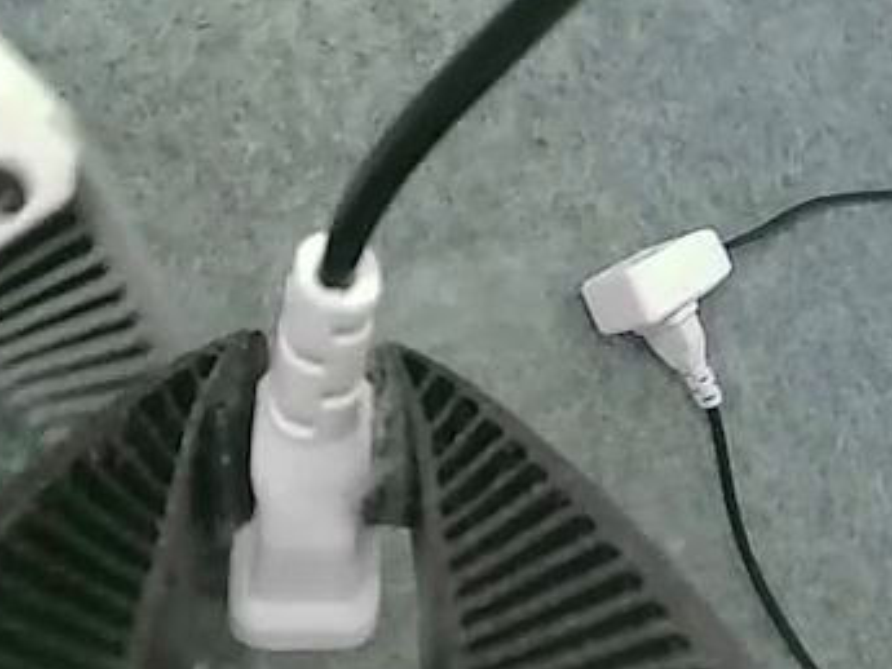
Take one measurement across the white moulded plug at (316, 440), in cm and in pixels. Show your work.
Real size: about 1.1 cm
Edge pixels: (252, 440), (373, 440)
Size in the image = 373 - 252 = 121 px
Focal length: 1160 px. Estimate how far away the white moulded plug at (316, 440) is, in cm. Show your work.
Distance = focal length * real size / size in the image = 1160 * 1.1 / 121 = 10.5 cm
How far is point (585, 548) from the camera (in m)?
0.094
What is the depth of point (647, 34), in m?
0.463
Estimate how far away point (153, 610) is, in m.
0.086
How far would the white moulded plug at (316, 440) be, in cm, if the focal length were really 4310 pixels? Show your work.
Distance = focal length * real size / size in the image = 4310 * 1.1 / 121 = 39.2 cm
